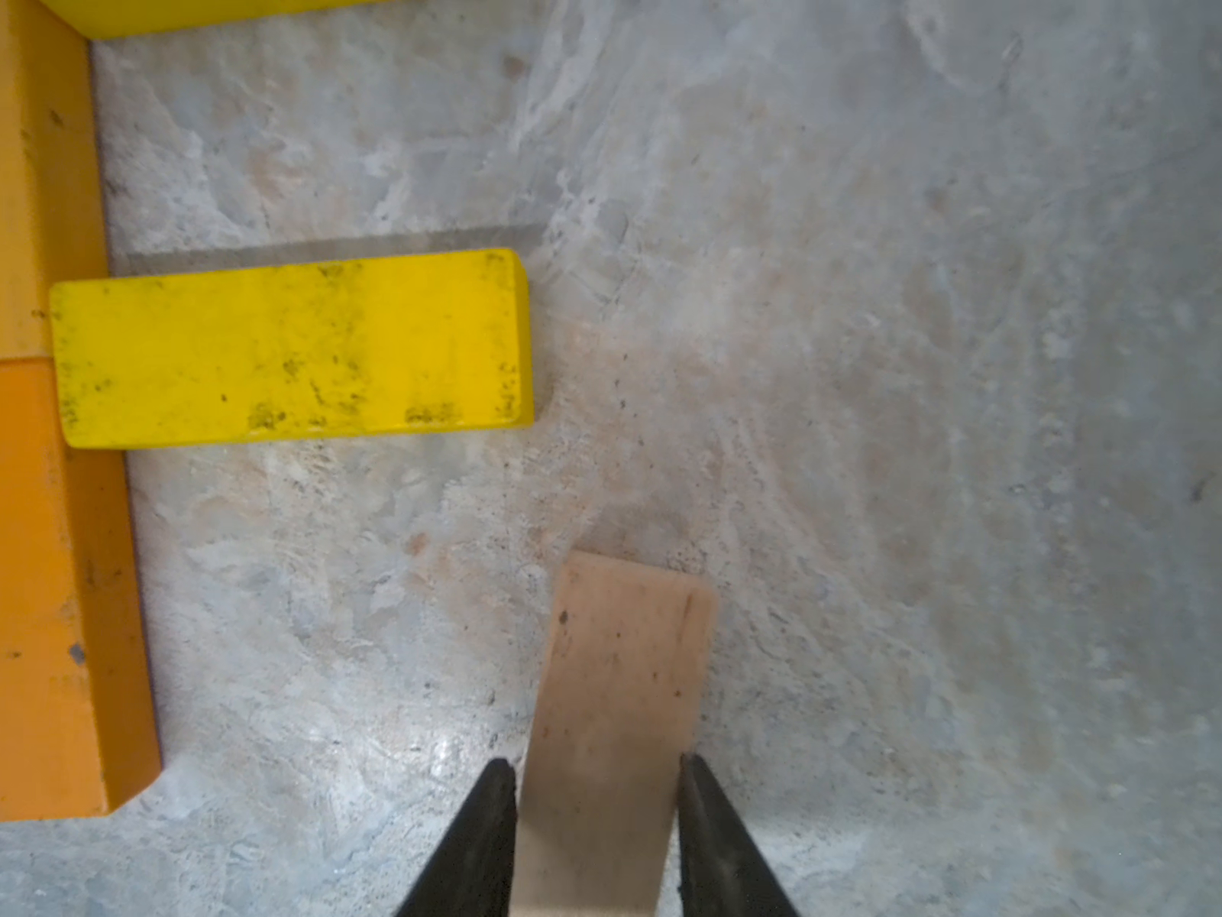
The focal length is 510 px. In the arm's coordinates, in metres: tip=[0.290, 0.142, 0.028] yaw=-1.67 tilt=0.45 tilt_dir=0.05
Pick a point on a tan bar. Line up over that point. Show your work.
Tan bar: at (623, 675)
Where the gripper would land: (592, 777)
Error right in the picture ≈ 0.005 m
Error up in the picture ≈ 0.017 m
Picture right, in the arm's axes = (cos(yaw), sin(yaw)) = (cos(-1.67), sin(-1.67)) = (-0.099, -0.995)
Picture up, in the arm's axes = (-sin(yaw), cos(yaw)) = (0.995, -0.099)
Move = error right × picture right + error up × picture up = 0.005 × (-0.099, -0.995) + 0.017 × (0.995, -0.099) = (0.016, -0.007) m
Goal = tip + move = (0.290, 0.142) + (0.016, -0.007) = (0.306, 0.135) m
Distance to move = √(0.016² + (-0.007)²) = 0.017 m
Lined up to begin with (within 0.02 m)? 0.017 < 0.02, so yes
